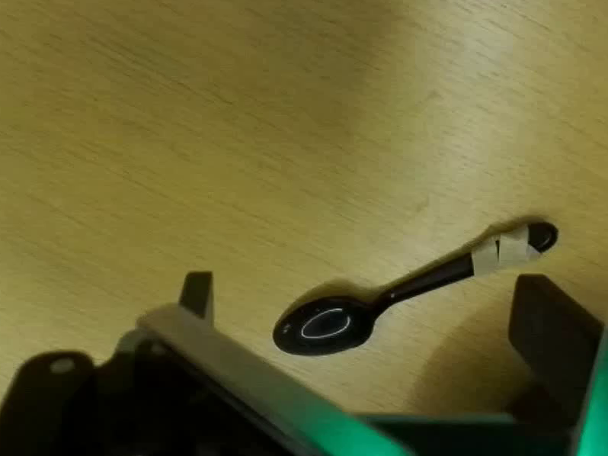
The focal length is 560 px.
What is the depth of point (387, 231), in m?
0.284
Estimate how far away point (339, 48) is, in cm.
25.7
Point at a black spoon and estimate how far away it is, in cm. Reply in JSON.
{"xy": [417, 287], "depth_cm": 28.9}
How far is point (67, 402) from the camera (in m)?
0.091
